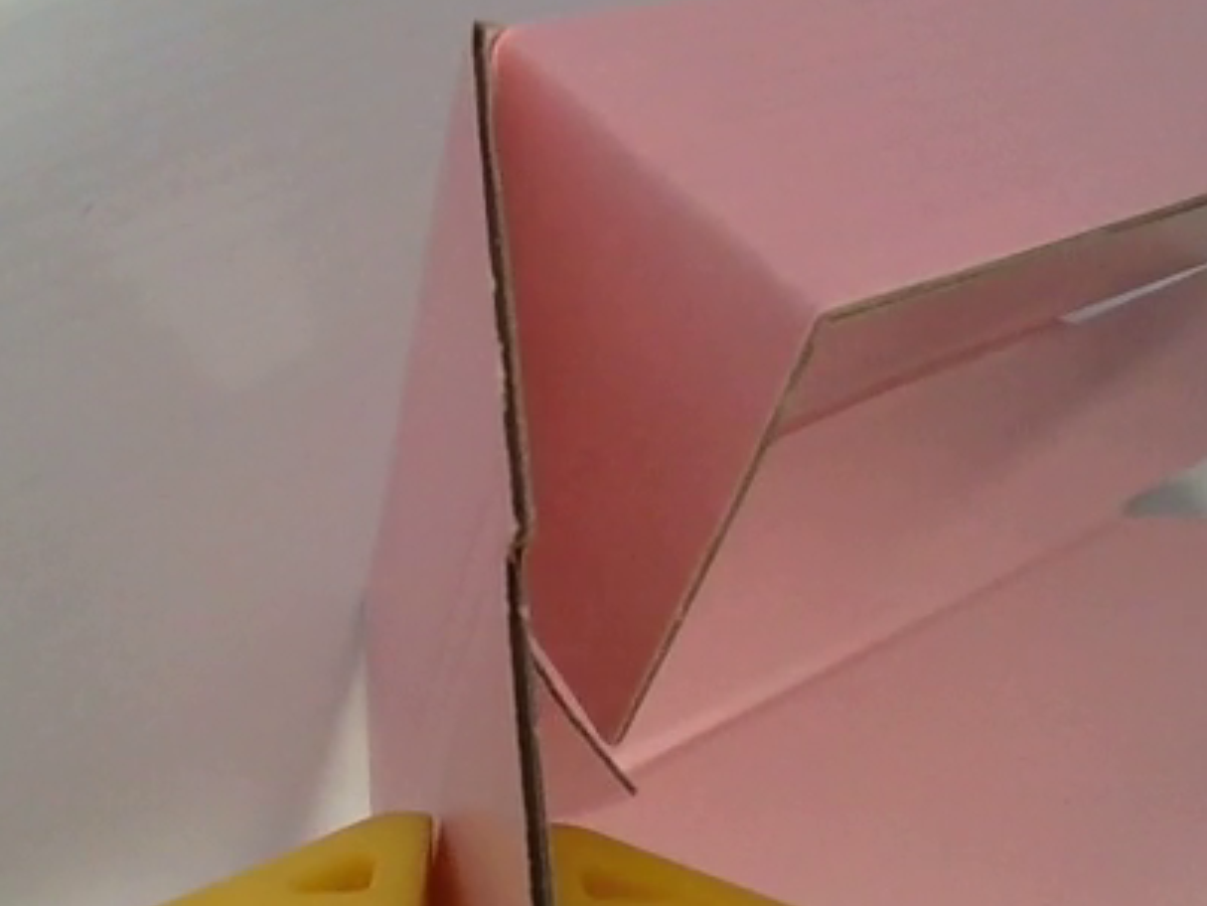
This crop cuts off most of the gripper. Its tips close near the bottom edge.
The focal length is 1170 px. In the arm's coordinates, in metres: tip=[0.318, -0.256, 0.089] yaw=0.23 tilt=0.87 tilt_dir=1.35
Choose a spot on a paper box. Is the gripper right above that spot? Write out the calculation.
Paper box: at (871, 657)
Where the gripper would land: (249, 849)
Offset right in the image ~ 0.104 m
Offset up in the image ~ 0.030 m
Image right, in the arm's axes = (cos(yaw), sin(yaw)) = (cos(0.23), sin(0.23)) = (0.974, 0.228)
Image up, in the arm's axes = (-sin(yaw), cos(yaw)) = (-0.228, 0.974)
Move = offset right * image right + offset up * image up = 0.104 * (0.974, 0.228) + 0.030 * (-0.228, 0.974) = (0.094, 0.053) m
Target = tip + move = (0.318, -0.256) + (0.094, 0.053) = (0.412, -0.203) m
Length of the move = sqrt(0.094**2 + 0.053**2) = 0.108 m
Lined up (within 0.02 m)? 0.108 >= 0.02, so no
